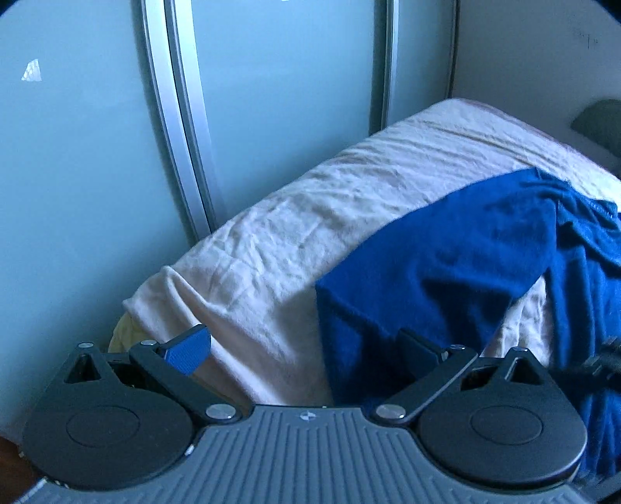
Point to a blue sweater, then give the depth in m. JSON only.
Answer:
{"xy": [446, 271], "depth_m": 0.191}

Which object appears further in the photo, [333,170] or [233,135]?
[233,135]

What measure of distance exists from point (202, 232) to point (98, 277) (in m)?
0.246

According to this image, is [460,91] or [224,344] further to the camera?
[460,91]

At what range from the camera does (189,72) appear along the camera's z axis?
401mm

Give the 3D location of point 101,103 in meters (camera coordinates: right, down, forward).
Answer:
(-0.323, -0.246, 0.317)

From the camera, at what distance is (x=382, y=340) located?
15.0 centimetres

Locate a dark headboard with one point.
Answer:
[598, 120]

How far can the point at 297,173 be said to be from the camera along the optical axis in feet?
2.605

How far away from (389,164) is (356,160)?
0.039 m

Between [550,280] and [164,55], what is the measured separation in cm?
59.6

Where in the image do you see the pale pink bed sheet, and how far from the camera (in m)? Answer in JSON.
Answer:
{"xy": [311, 217], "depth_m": 0.249}

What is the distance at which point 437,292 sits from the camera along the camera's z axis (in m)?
0.183

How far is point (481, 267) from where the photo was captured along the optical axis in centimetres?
19.7

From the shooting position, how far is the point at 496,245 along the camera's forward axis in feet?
0.704

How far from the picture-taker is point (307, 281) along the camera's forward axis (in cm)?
19.5

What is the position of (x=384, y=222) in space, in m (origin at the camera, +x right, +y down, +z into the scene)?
(0.066, -0.032, 0.239)

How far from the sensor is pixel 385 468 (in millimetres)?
43

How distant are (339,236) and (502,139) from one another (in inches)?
18.14

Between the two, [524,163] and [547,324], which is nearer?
[547,324]
